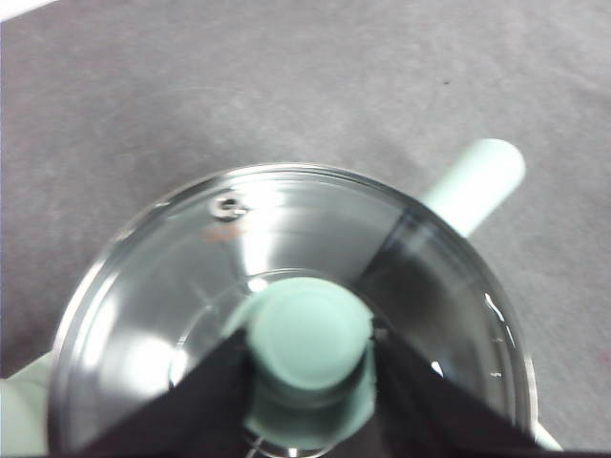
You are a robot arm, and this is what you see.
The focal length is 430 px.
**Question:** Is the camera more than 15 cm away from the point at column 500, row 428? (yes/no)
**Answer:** no

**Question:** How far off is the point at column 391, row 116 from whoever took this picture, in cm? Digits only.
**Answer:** 38.0

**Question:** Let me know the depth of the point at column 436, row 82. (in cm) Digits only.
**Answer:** 40.1

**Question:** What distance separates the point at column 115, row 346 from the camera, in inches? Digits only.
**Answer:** 5.7

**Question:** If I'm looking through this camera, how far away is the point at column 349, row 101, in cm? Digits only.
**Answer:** 38.2

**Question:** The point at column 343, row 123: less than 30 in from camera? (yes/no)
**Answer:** yes

